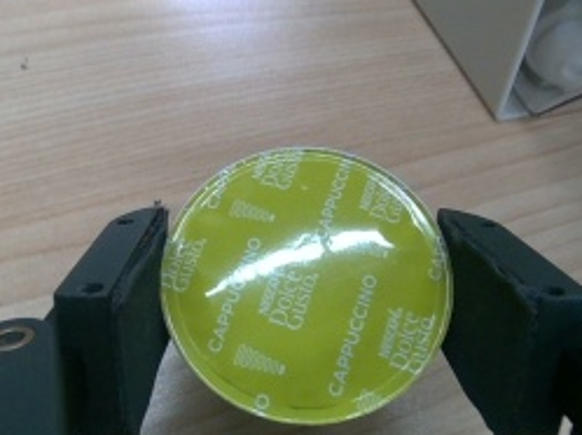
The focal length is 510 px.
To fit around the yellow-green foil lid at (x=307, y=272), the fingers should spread 5.0 cm.
